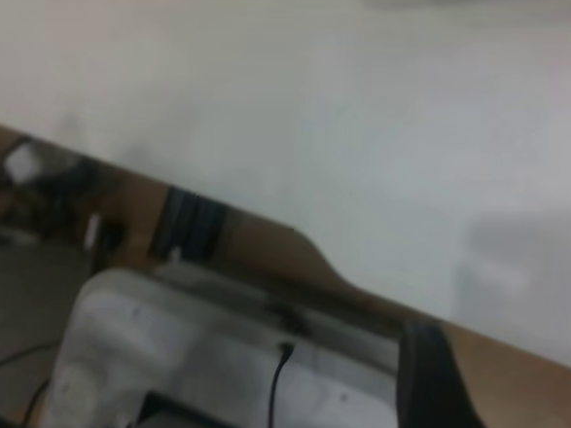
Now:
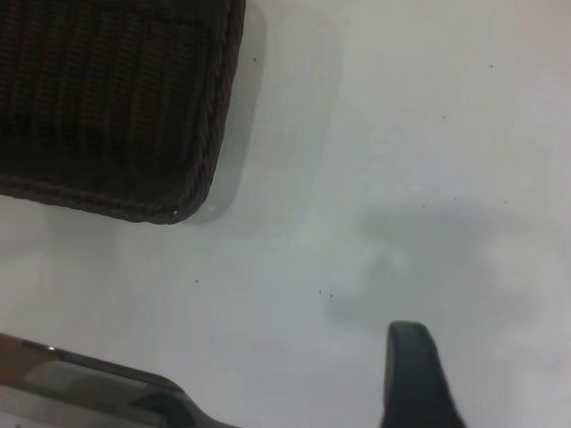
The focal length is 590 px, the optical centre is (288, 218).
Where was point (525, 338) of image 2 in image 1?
out of view
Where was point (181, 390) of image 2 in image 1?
[312, 245]
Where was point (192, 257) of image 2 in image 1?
[336, 86]
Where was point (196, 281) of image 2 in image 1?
[340, 116]
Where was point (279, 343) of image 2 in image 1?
[438, 197]
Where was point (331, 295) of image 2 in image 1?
[514, 138]
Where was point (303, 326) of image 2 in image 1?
[471, 177]
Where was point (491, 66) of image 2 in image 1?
out of view
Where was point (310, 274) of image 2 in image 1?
[488, 111]
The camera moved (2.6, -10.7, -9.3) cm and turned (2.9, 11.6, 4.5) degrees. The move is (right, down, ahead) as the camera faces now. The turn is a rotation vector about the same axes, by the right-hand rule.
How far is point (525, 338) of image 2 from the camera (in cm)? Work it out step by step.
Match in image 1: out of view, so can't triangulate
Estimated depth ≈ 49.2 cm
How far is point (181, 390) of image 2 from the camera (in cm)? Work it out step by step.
Match in image 1: (312, 245)
Lens distortion: small
Without the rotation = (312, 245) rotated by (-2.9, -11.6, -4.5) degrees = (195, 278)
Disparity in y = 278 - 390 = -112 px
Pixels from centre = 278 - 218 = 60 px
Depth = (focal length · move down - pixels from centre · move ahead) / disparity = (590 · (-10.7) - 60 · (-9.3)) / (-112) = (-6313 - (-558)) / (-112) = -5755 / (-112) = 51.4 cm
